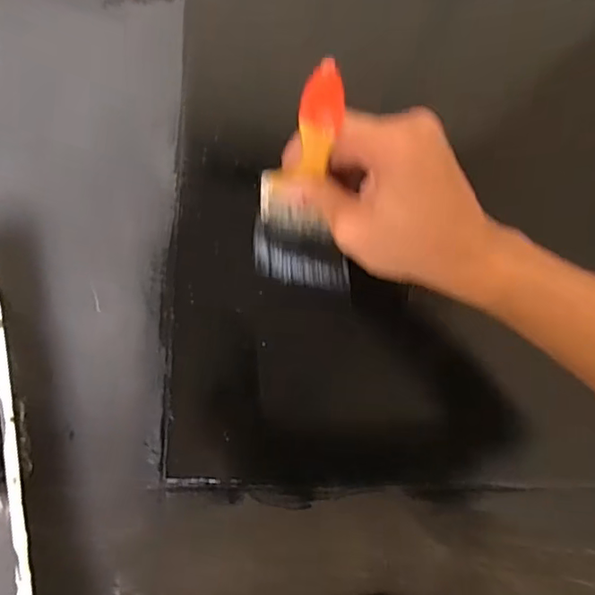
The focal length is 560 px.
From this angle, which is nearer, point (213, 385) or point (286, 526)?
point (286, 526)

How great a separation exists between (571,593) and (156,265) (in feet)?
1.339

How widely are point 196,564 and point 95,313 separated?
20.0 centimetres

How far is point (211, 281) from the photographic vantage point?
62.0 cm

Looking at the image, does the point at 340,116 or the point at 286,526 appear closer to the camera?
the point at 340,116

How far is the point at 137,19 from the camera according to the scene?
445 mm

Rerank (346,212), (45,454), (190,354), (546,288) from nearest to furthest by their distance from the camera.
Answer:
(546,288) → (346,212) → (45,454) → (190,354)

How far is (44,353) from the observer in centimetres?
41.5

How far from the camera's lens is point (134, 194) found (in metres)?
0.430

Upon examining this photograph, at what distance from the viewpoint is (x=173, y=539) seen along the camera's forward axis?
0.408 metres

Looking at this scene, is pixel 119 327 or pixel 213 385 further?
pixel 213 385

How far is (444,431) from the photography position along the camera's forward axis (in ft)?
2.264

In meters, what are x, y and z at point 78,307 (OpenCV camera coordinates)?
(-0.165, 0.008, 0.421)

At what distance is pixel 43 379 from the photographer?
41.3 centimetres

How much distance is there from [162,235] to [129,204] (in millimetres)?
34

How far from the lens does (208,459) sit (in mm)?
649

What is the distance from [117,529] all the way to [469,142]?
1.139m

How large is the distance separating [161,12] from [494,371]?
19.95 inches

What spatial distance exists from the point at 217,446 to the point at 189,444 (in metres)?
0.035

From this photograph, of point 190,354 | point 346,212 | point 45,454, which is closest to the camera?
point 346,212

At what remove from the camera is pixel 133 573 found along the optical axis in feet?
1.340

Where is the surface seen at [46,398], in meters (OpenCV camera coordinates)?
(-0.185, 0.074, 0.411)

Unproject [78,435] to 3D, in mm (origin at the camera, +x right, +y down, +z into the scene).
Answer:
(-161, 102, 411)
